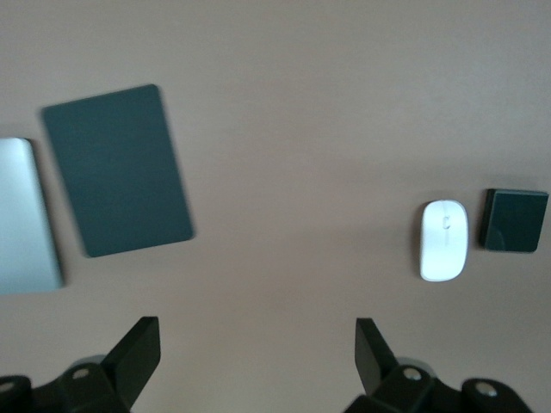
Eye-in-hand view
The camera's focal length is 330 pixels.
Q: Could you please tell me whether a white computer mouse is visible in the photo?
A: Yes, a white computer mouse is visible.
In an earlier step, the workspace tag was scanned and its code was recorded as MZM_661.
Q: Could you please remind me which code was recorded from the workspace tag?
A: The code recorded from the workspace tag was MZM_661.
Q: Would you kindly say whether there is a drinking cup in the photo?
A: No, there isn't.
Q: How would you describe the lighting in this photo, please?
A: Soft and somewhat dim.
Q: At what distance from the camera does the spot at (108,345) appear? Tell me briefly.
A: From where the picture was taken, the spot at (108,345) is about 489 mm away.
